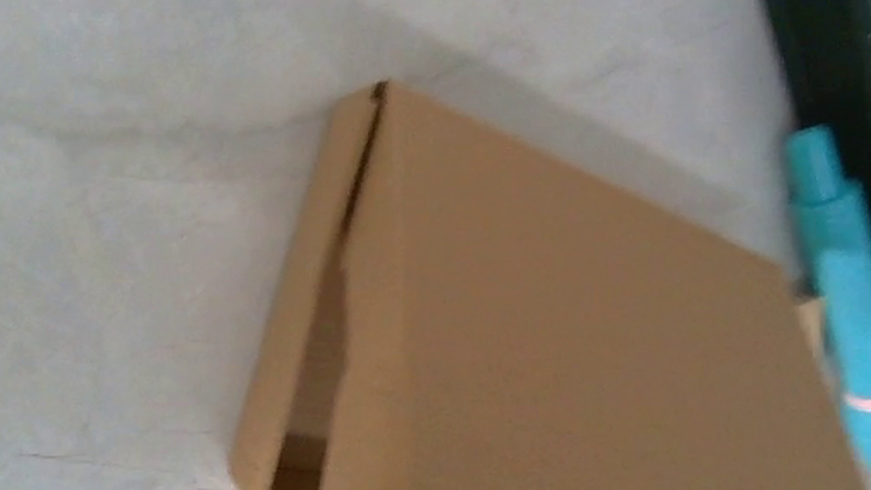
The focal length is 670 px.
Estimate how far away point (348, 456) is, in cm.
17.1
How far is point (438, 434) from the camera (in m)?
0.160
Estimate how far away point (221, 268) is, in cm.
23.6
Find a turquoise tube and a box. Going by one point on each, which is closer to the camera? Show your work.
Turquoise tube: pixel (865, 328), depth ≈ 37.4 cm
Box: pixel (563, 389), depth ≈ 19.1 cm
Depths: 19.1 < 37.4
Closer: box
